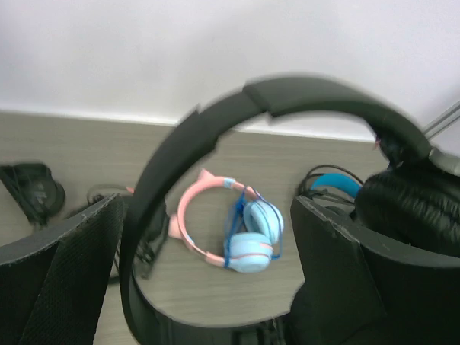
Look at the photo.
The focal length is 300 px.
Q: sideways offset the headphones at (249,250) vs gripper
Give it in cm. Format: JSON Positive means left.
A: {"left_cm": -6.1}
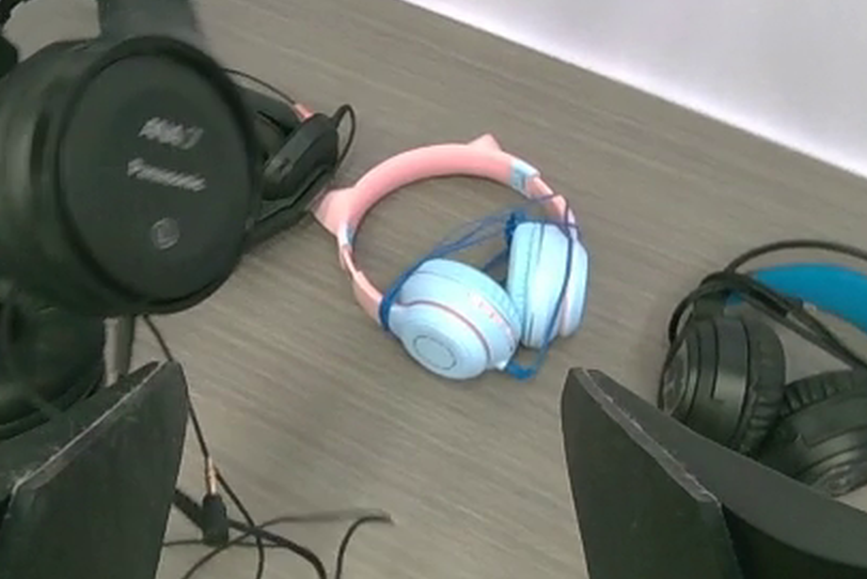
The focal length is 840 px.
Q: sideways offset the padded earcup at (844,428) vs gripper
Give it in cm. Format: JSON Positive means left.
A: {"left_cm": -27.4}
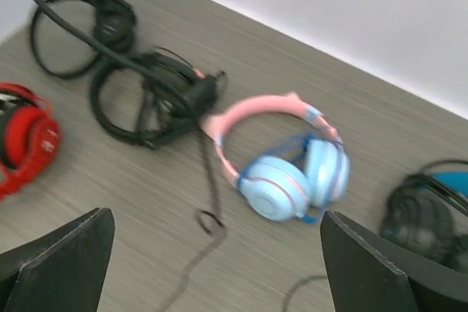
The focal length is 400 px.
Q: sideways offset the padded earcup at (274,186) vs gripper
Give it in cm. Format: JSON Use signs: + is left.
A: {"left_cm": -6.6}
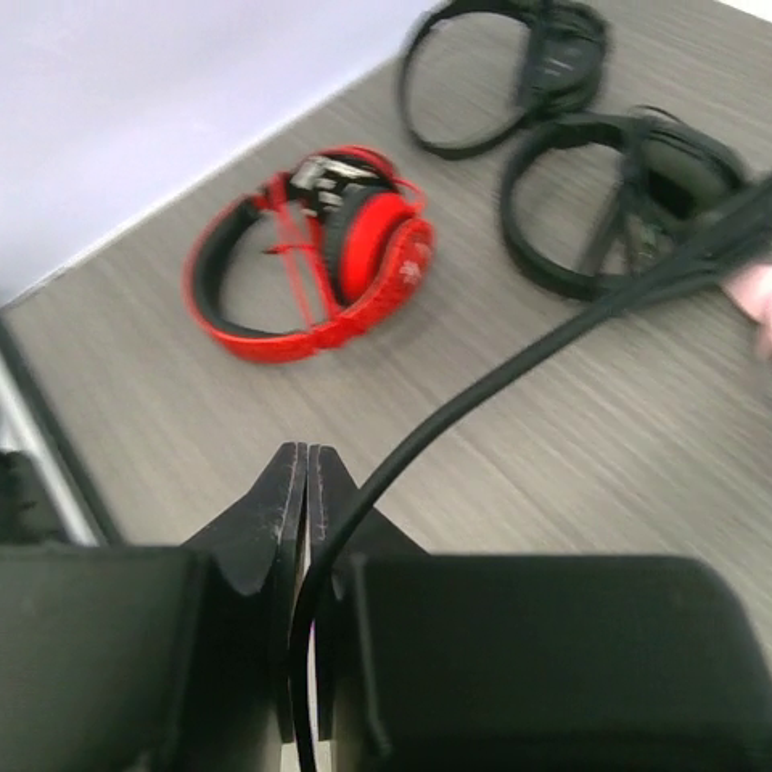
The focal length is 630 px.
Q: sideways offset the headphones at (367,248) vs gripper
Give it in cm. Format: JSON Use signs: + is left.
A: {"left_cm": -3.5}
